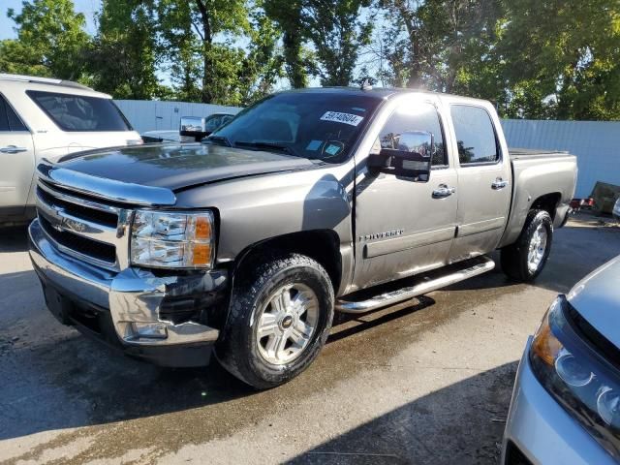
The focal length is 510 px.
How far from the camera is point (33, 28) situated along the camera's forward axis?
35688 millimetres

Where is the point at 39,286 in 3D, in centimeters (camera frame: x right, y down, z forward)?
(-249, 50, 473)

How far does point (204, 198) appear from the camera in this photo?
264cm

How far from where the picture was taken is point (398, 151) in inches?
133

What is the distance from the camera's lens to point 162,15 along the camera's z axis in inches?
1058

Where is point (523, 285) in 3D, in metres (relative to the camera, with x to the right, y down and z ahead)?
(2.44, 0.60, 5.85)

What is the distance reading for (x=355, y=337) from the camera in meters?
4.07

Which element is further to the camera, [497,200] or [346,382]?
[497,200]

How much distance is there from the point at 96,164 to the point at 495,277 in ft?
15.4

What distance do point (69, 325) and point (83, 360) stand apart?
0.57m

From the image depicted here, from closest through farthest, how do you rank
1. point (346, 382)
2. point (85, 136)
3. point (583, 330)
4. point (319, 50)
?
point (583, 330), point (346, 382), point (85, 136), point (319, 50)

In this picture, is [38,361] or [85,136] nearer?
[38,361]

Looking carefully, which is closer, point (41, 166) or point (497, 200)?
point (41, 166)

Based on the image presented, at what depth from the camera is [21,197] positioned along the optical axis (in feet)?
19.2

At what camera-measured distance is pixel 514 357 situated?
3.96 metres

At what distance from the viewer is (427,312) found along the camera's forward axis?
187 inches

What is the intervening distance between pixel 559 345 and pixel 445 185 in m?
2.42

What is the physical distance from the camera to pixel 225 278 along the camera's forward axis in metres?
2.74

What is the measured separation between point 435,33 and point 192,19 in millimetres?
13691

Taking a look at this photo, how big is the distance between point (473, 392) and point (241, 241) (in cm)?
187

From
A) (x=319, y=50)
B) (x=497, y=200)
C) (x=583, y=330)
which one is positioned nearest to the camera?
(x=583, y=330)

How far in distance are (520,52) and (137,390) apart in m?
16.3

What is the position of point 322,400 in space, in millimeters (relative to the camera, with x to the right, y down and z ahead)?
(75, 1035, 3160)
